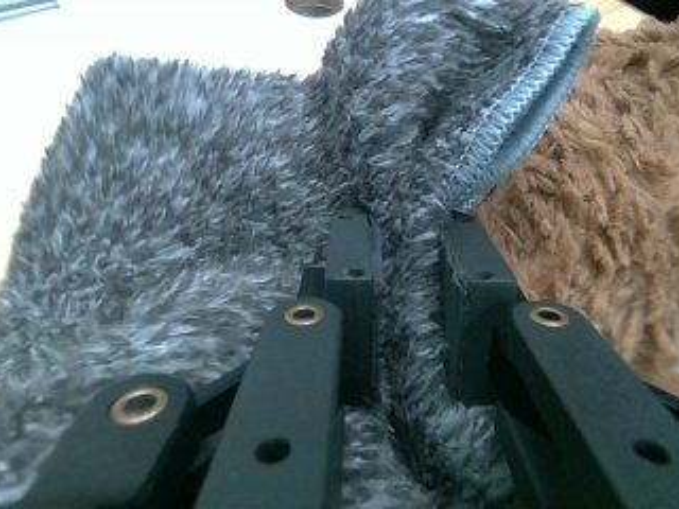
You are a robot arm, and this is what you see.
The estimated depth of the spot at pixel 5,170 from the camera is 26.3 cm.
The depth of the spot at pixel 382,119 is 11.2 cm.
The actual distance between the spot at pixel 448,348 and the spot at pixel 346,206 is close to 5.1 cm.
The spot at pixel 361,261 appears at a camera distance of 9.0 cm.
Measured from the camera, the spot at pixel 448,348 is 9.1 cm away.
